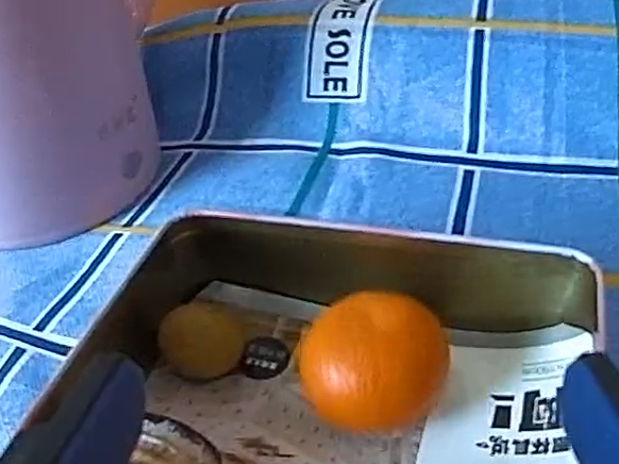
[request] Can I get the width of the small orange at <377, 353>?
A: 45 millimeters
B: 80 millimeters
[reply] A
